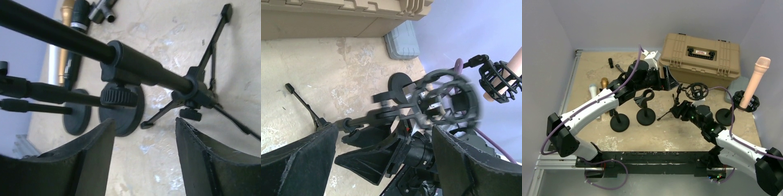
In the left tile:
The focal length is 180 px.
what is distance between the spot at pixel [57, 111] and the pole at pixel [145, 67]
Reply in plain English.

The distance separating the spot at pixel [57, 111] and the pole at pixel [145, 67] is roughly 13.1 in.

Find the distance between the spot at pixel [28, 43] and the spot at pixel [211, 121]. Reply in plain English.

In the real scene, the spot at pixel [28, 43] and the spot at pixel [211, 121] are separated by 28.3 in, point to point.

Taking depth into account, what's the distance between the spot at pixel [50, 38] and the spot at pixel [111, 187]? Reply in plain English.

Between the spot at pixel [50, 38] and the spot at pixel [111, 187], the distance is 11.5 in.

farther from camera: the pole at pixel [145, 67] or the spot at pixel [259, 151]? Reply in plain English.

Given the pole at pixel [145, 67] and the spot at pixel [259, 151], the farther one from the lens is the spot at pixel [259, 151].

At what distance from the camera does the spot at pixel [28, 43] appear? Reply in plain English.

The estimated depth of the spot at pixel [28, 43] from the camera is 27.2 in.

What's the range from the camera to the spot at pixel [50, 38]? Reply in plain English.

From the lens, the spot at pixel [50, 38] is about 3.3 in away.

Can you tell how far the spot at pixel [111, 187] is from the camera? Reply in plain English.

The spot at pixel [111, 187] lies at roughly 12.2 in from the camera.

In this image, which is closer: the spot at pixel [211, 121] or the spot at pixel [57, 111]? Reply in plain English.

Between the spot at pixel [211, 121] and the spot at pixel [57, 111], the lens is nearest to the spot at pixel [211, 121].

